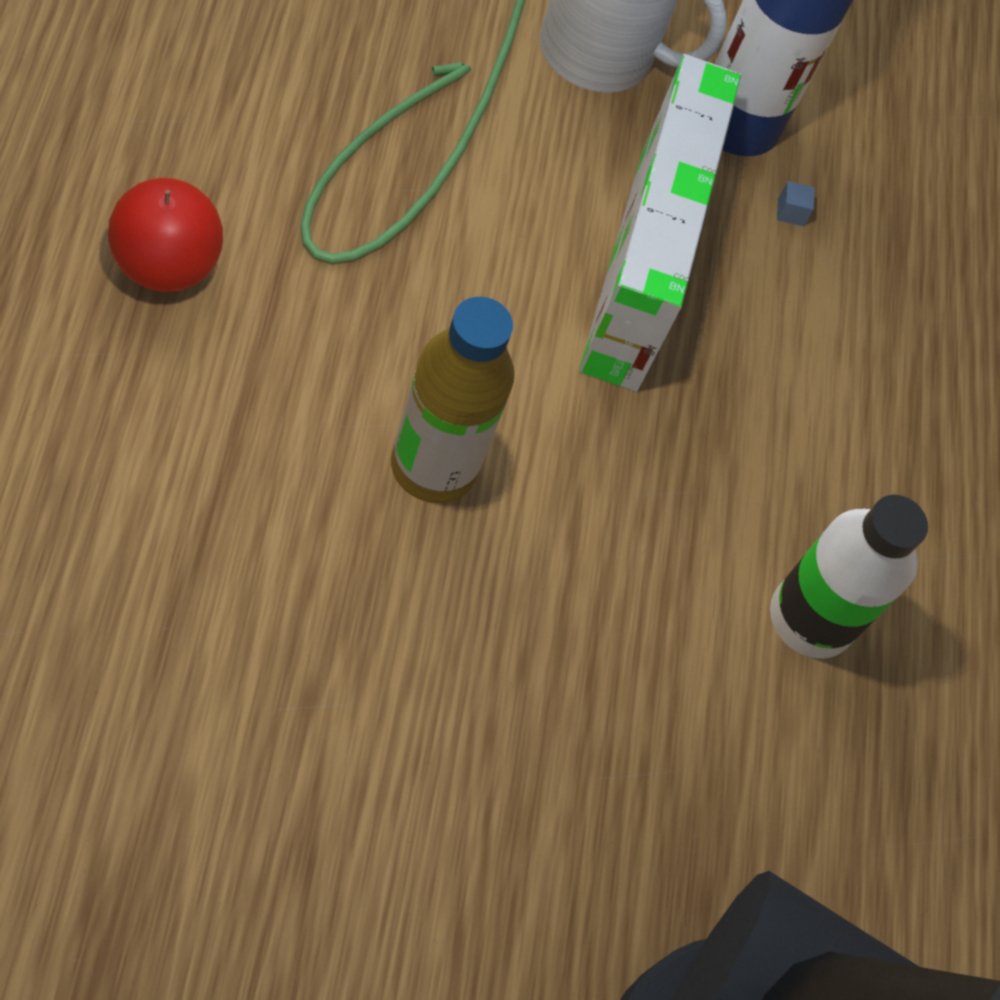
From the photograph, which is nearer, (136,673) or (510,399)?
(136,673)

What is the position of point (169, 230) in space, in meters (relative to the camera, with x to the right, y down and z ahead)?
(-0.181, -0.148, 0.914)

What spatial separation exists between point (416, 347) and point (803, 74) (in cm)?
29.9

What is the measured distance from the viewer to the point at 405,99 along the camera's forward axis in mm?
1056

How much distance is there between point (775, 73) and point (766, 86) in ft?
0.041

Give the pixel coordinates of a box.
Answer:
(661, 224)

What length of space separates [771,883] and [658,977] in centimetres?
12.4

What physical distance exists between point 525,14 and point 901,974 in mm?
752

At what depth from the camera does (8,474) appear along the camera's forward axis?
2.920ft

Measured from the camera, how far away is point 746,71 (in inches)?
40.79

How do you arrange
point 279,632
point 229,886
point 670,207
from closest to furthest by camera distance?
point 229,886, point 279,632, point 670,207

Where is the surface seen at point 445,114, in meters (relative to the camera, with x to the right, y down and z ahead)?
(-0.035, -0.246, 1.063)

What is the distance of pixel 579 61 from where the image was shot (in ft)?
3.538

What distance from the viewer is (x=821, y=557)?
874 mm

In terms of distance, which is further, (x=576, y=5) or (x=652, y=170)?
(x=576, y=5)

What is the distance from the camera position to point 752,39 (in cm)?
101.7

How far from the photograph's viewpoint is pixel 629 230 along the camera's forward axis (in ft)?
3.152

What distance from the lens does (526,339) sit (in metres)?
0.996
